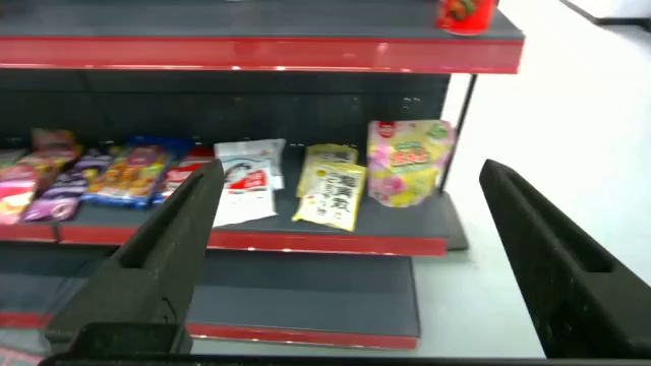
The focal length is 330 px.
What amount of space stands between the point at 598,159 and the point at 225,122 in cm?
159.2

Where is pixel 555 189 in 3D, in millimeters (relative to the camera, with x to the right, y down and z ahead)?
(975, 23, 1402)

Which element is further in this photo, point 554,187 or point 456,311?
point 554,187

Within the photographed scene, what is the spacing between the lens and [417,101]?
2.606 feet

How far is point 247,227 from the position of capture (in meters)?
0.713

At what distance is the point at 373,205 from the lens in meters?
0.760

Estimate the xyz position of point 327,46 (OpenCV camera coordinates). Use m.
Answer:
(0.003, -0.169, 0.409)

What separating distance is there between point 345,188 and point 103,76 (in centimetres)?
63.9

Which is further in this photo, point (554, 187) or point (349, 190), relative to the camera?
point (554, 187)

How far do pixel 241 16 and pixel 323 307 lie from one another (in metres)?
0.822

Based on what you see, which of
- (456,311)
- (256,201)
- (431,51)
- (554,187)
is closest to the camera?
(431,51)

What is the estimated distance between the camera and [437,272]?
1.144m

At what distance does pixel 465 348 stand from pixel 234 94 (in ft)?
3.164

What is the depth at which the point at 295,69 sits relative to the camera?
423 mm

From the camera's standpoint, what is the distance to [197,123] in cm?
87.9

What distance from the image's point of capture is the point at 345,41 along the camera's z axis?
15.96 inches

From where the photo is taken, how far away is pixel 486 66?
417mm

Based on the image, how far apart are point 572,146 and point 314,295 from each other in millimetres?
1365

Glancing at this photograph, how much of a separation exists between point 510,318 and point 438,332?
232 millimetres

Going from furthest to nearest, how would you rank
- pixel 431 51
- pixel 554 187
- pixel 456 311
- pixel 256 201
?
pixel 554 187 → pixel 456 311 → pixel 256 201 → pixel 431 51

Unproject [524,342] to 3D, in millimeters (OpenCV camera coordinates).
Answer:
(596, 472, 994)

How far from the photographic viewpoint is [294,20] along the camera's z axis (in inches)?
17.63
